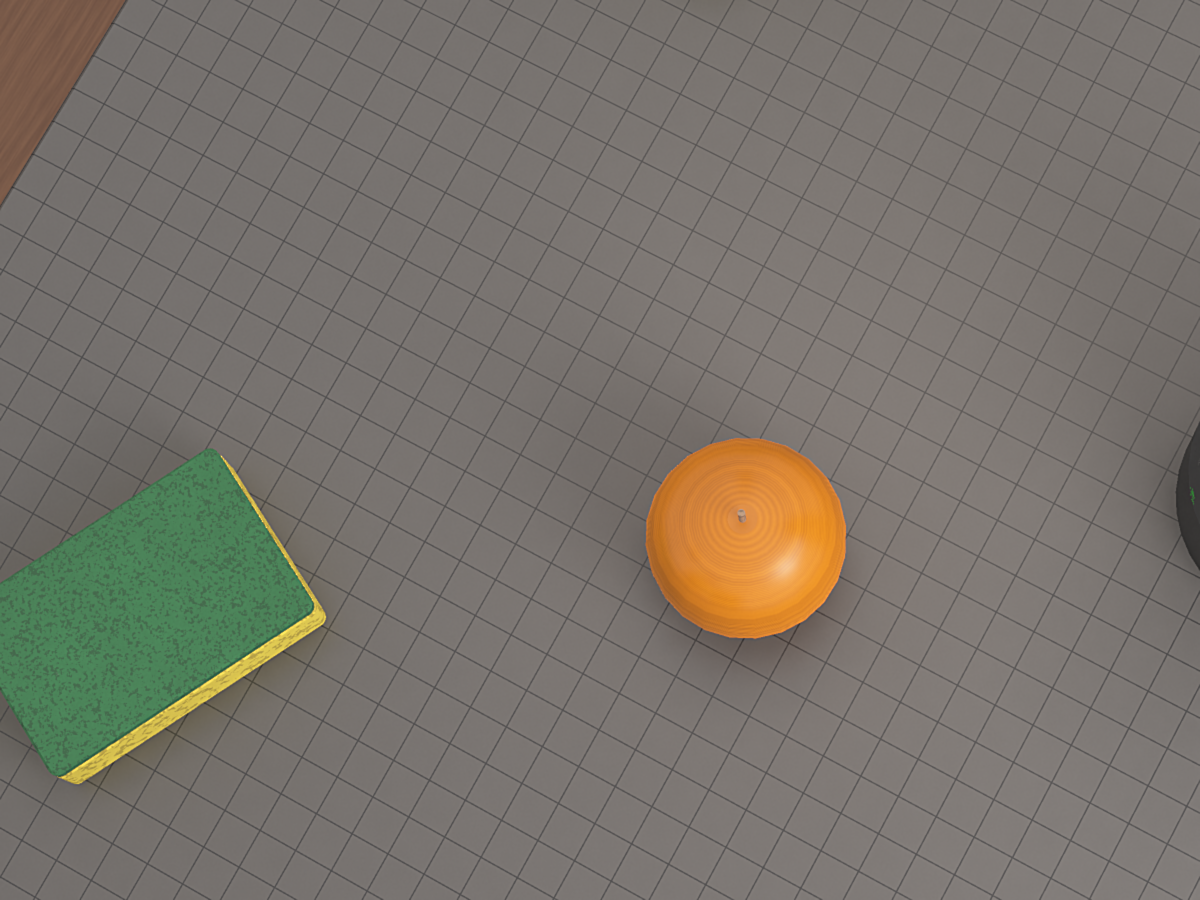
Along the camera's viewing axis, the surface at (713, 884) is 38.5 inches out.
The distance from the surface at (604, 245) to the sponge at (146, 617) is 8.3 inches.
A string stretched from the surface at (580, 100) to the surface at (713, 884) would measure 11.3 inches.
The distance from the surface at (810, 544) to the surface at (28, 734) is 10.9 inches.
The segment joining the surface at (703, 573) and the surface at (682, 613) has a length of 1.0 inches.
